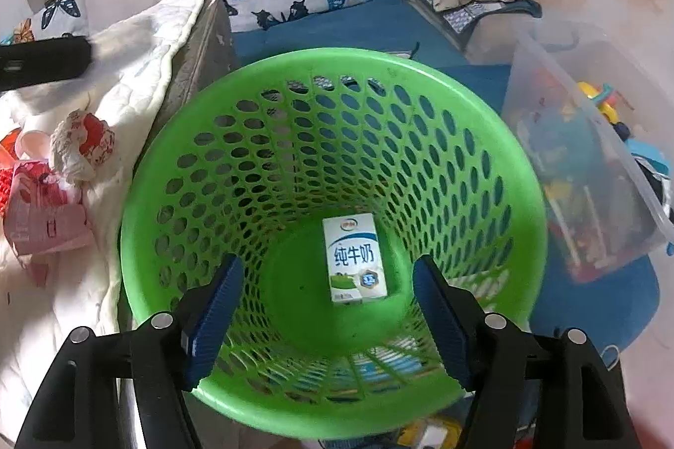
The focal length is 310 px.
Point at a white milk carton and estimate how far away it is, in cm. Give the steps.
Location: (357, 278)
Endpoints: (327, 262), (380, 254)
Size in pixels = √((380 − 327)² + (262 − 254)²) = 54 px
Actual size ≈ 6.2 cm
Depth = focal length × actual size / size in pixels = 310 × 6.2 / 54 = 35.6 cm
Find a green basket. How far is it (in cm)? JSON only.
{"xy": [302, 137], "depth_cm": 30.0}
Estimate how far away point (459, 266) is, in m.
0.24
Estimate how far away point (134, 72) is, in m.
0.29
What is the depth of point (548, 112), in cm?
37.6
